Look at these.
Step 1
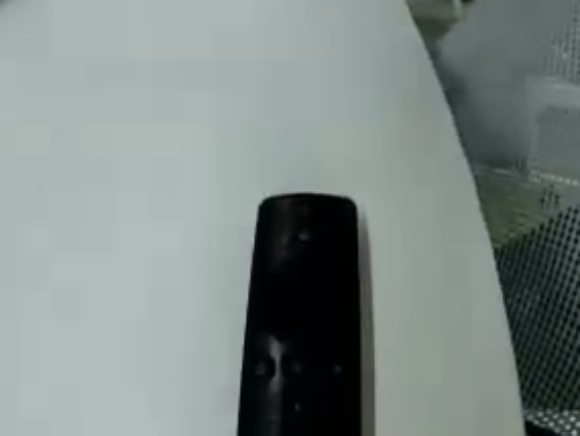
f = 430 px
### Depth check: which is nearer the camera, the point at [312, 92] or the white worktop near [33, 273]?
the white worktop near [33, 273]

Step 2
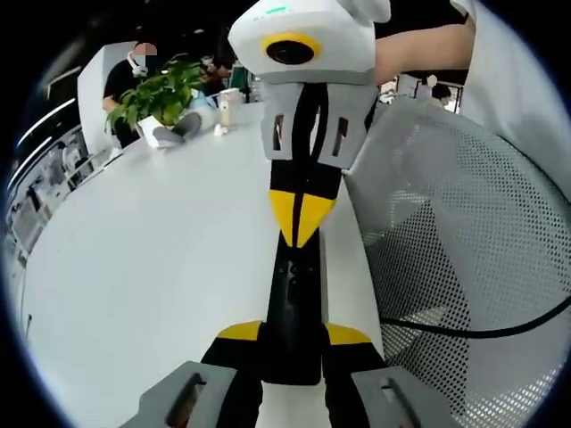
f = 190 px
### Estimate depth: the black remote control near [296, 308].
approximately 11.6 cm

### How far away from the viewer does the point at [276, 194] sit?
approximately 12.8 cm

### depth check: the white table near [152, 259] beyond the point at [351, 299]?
yes

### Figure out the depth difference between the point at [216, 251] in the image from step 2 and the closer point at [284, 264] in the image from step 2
approximately 2.9 cm

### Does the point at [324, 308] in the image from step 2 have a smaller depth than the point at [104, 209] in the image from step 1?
yes

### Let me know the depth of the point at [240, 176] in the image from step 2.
approximately 27.4 cm

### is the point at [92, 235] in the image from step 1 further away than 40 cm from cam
no

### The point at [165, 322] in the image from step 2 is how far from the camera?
approximately 11.3 cm

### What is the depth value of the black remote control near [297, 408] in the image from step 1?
approximately 10.4 cm

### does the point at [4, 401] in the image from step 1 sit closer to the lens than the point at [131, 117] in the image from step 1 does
yes

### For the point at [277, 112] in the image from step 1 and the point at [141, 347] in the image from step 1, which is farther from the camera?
the point at [277, 112] in the image from step 1

